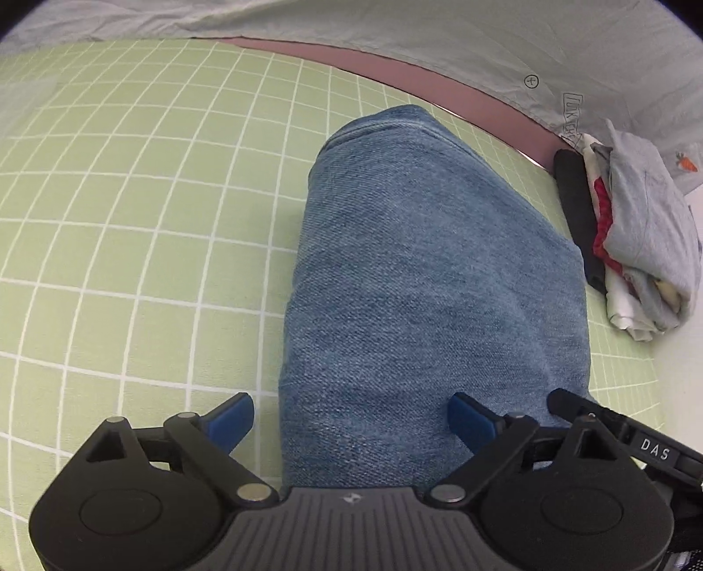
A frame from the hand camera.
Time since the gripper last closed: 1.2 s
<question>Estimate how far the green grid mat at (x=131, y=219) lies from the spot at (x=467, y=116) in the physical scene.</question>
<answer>That's roughly 52.2 centimeters.</answer>
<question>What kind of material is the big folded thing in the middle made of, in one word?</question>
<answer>Denim</answer>
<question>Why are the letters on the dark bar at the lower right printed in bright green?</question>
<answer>The letters on that bar are actually white, not green.</answer>
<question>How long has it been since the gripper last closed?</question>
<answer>It has been 1.2 seconds since the gripper last closed.</answer>
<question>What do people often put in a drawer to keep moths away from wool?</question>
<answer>Cedar or lavender</answer>
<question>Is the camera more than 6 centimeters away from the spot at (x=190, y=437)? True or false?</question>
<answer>true</answer>
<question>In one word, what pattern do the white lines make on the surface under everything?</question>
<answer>Grid</answer>
